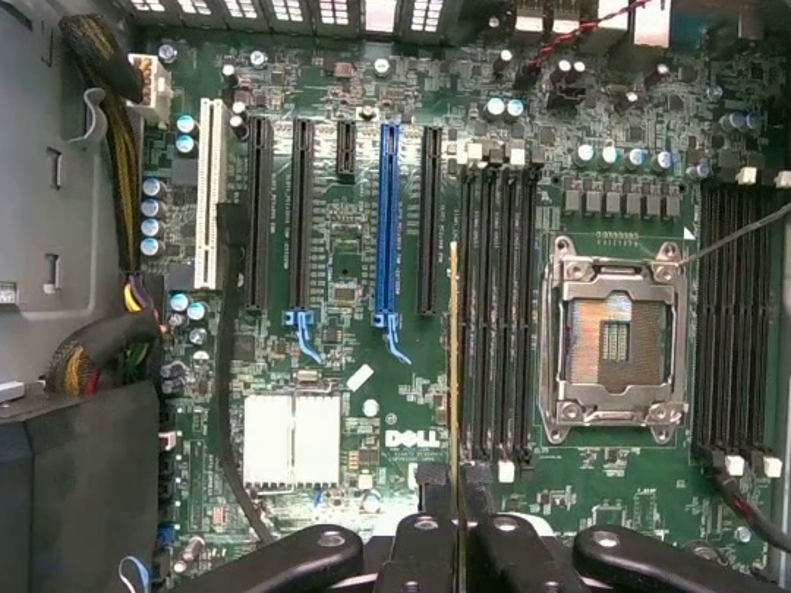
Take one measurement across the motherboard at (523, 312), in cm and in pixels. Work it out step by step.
Physical size ≈ 30.4 cm
Endpoints: (165, 305), (776, 317)
Size in pixels = √((776 - 165)² + (317 - 305)²) = 611 px
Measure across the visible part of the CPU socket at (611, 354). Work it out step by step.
Physical size ≈ 8.3 cm
Endpoints: (611, 426), (613, 259)
Size in pixels = √((613 - 611)² + (426 - 259)²) = 167 px
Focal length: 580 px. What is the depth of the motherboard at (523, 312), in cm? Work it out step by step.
Depth = focal length × physical size / size in pixels = 580 × 30.4 / 611 = 28.9 cm
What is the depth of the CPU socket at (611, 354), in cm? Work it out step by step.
Depth = focal length × physical size / size in pixels = 580 × 8.3 / 167 = 28.8 cm
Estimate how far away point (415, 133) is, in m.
0.281
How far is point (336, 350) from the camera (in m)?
0.278
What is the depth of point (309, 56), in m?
0.276
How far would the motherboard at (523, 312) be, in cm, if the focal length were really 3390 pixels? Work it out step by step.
Depth = focal length × physical size / size in pixels = 3390 × 30.4 / 611 = 168.7 cm
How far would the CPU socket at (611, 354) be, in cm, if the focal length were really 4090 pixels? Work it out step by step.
Depth = focal length × physical size / size in pixels = 4090 × 8.3 / 167 = 203.3 cm
